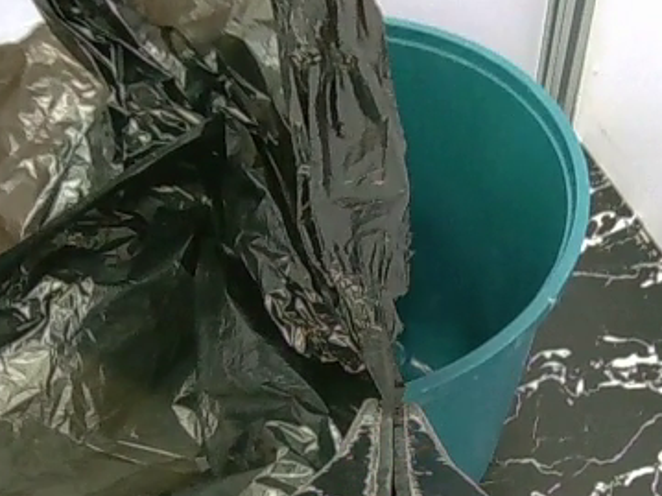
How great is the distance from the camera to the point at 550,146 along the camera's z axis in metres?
0.344

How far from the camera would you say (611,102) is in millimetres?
650

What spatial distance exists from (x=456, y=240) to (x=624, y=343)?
0.669 feet

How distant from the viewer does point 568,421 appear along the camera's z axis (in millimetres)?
527

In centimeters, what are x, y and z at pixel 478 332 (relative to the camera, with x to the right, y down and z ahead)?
(10.3, 5.9, 49.4)

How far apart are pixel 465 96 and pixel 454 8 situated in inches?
10.43

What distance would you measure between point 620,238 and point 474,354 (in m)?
0.437

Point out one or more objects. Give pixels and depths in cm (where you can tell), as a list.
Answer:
- bag (157,248)
- bin (480,248): 44.9 cm

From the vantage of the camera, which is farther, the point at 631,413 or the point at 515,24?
the point at 515,24

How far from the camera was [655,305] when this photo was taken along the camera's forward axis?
58.9 centimetres

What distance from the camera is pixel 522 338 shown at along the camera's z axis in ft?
0.901

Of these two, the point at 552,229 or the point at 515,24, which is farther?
the point at 515,24

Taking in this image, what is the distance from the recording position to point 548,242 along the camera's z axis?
35.3cm

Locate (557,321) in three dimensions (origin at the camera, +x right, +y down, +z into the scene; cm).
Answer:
(19.0, 6.1, 58.9)

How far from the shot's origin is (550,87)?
2.303 feet

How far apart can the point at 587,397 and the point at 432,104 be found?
10.77 inches

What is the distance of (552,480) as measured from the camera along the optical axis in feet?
0.374

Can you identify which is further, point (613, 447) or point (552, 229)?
point (613, 447)
